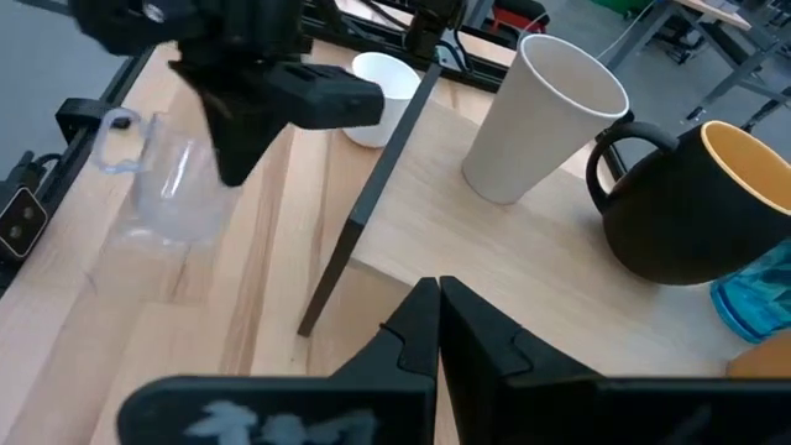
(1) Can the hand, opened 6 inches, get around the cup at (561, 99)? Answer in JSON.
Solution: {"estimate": true}
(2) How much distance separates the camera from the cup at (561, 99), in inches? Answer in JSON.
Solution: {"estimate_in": 9.2}
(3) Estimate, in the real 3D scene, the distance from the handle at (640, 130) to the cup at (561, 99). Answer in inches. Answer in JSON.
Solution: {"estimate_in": 3.4}
